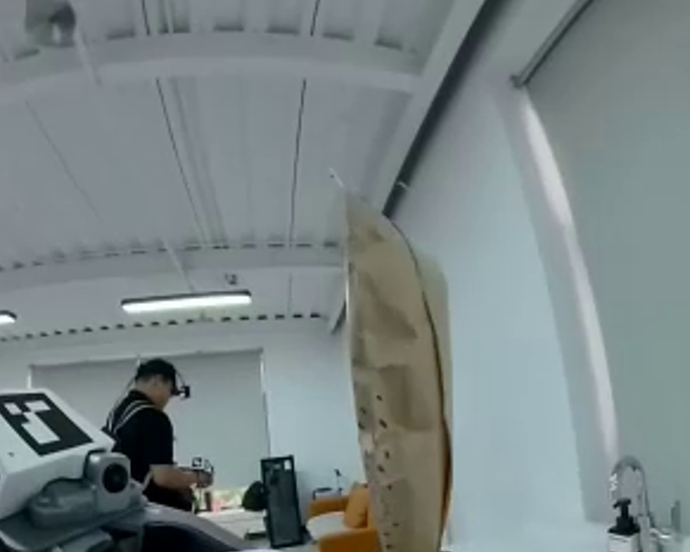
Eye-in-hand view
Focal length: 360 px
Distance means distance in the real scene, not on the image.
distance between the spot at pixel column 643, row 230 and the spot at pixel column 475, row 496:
48.6 inches
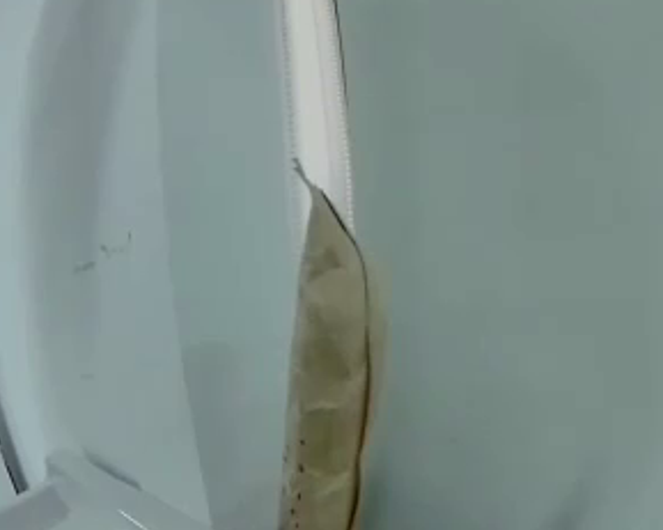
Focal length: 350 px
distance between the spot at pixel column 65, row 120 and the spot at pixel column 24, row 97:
6.4 inches
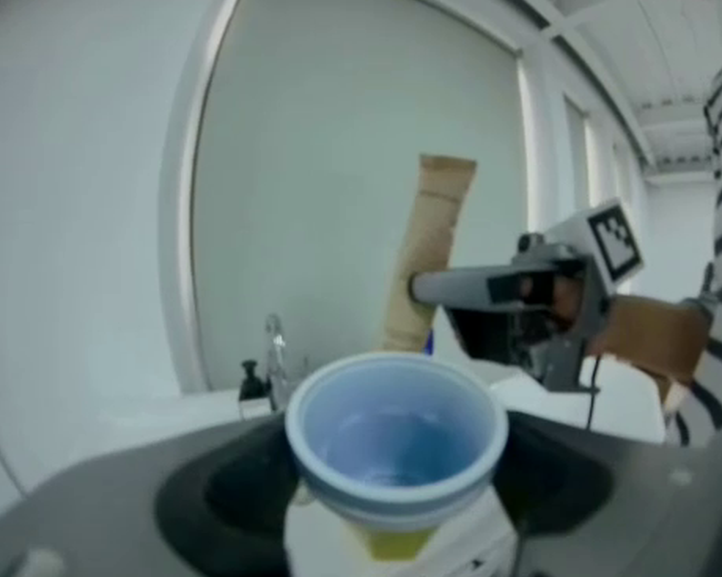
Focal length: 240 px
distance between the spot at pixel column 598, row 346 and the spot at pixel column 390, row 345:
6.9 inches
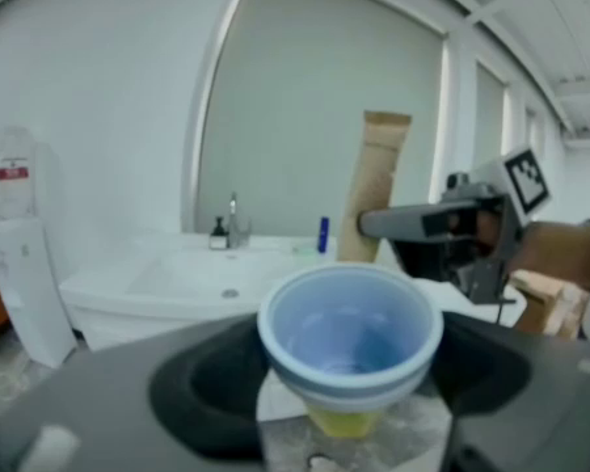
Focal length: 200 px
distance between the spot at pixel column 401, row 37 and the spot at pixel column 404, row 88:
16.8 inches
